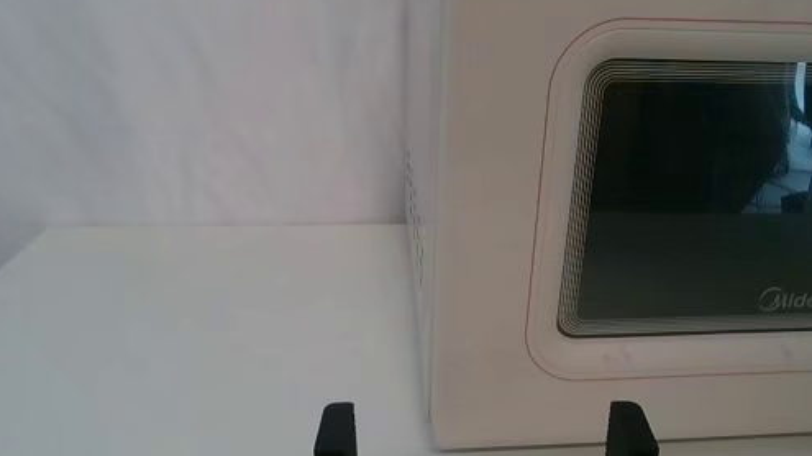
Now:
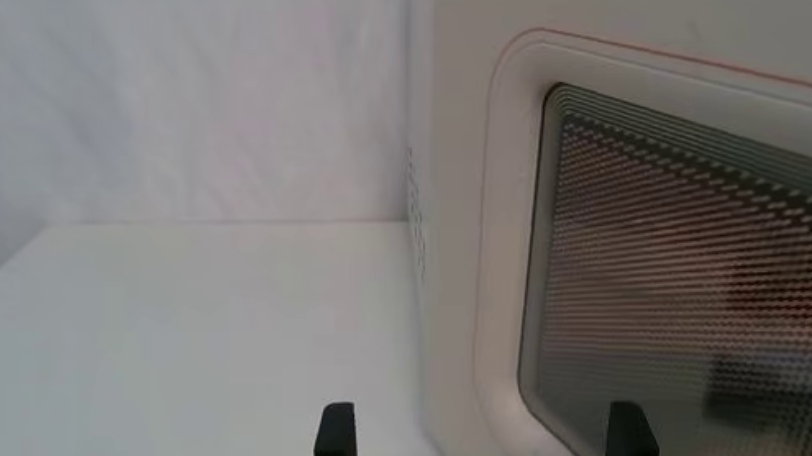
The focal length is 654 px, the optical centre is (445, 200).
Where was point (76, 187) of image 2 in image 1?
[73, 190]
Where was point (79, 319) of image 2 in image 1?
[78, 321]
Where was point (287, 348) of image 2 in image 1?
[287, 349]
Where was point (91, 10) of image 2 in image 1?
[88, 12]
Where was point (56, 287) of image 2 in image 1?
[54, 290]
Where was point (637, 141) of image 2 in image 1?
moved
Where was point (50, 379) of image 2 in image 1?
[49, 381]
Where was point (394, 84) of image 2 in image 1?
[392, 86]
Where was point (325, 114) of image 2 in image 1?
[323, 115]
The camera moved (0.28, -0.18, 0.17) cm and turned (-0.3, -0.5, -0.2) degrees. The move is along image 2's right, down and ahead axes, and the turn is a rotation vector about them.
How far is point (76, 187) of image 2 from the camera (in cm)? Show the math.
In image 1: (73, 190)
Lens distortion: small
Corrected for the turn = (73, 190) rotated by (0.3, 0.5, 0.2) degrees = (81, 185)
Disparity in x = 81 - 76 = 5 px, too small to triangulate
Estimated depth ~ 55.0 cm
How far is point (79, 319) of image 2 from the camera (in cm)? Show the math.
In image 1: (78, 321)
Lens distortion: small
Corrected for the turn = (78, 321) rotated by (0.3, 0.5, 0.2) degrees = (85, 316)
Disparity in x = 85 - 79 = 6 px, too small to triangulate
Estimated depth ~ 42.6 cm
